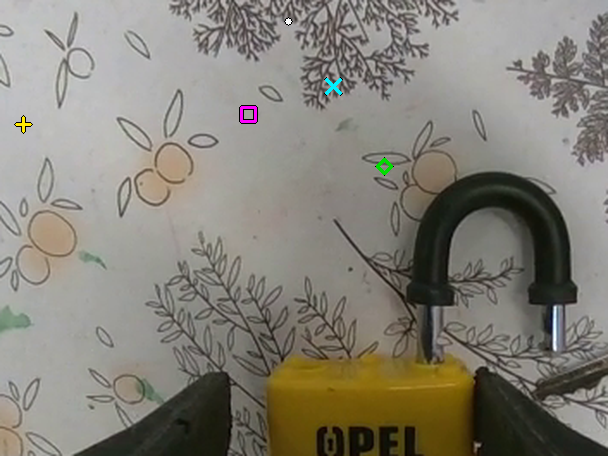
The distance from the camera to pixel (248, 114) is sixteen centimetres.
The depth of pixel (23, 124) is seventeen centimetres.
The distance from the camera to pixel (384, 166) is fifteen centimetres.
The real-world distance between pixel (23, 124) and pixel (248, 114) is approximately six centimetres.
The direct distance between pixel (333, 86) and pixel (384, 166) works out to two centimetres.
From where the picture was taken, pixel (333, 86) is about fifteen centimetres away.
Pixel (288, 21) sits fifteen centimetres from the camera.
